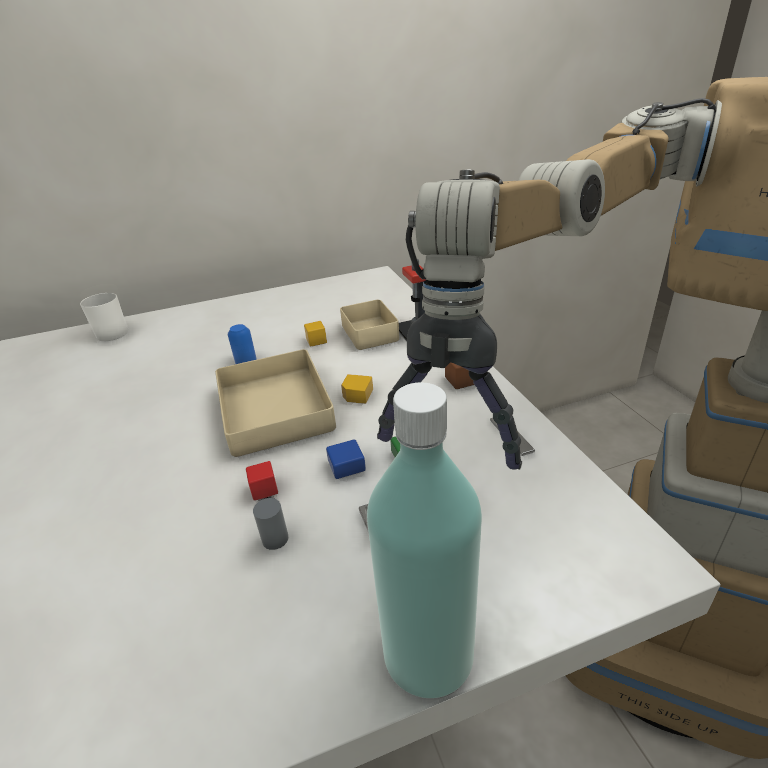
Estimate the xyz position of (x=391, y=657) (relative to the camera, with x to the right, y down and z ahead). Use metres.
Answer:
(0.007, 0.267, 0.503)

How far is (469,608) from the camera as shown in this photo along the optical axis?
45.6 centimetres

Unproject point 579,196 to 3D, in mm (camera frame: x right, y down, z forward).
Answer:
(235, -225, 617)

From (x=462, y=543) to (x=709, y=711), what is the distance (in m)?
1.161

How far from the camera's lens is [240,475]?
808 millimetres

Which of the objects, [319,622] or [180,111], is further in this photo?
[180,111]

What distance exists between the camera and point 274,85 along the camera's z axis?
1.326 m

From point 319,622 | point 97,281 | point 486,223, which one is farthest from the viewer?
point 97,281

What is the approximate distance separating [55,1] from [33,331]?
2.617ft

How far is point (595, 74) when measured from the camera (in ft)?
5.238

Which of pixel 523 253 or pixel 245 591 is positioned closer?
pixel 245 591

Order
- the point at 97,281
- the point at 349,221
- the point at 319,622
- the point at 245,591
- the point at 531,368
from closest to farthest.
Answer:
the point at 319,622, the point at 245,591, the point at 97,281, the point at 349,221, the point at 531,368

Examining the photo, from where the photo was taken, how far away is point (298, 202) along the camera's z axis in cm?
149.4

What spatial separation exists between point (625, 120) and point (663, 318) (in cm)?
246.3

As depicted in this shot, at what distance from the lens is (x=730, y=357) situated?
2073mm

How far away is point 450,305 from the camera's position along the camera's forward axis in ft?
1.572

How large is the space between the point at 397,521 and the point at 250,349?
0.757 m

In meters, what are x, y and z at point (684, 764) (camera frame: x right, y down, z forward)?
(0.693, 0.878, 1.187)

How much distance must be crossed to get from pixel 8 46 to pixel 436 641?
1457 millimetres

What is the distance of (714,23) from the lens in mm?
1642

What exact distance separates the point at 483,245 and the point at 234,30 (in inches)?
45.76

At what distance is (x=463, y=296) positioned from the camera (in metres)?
0.475

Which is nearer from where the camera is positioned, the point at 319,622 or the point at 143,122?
the point at 319,622
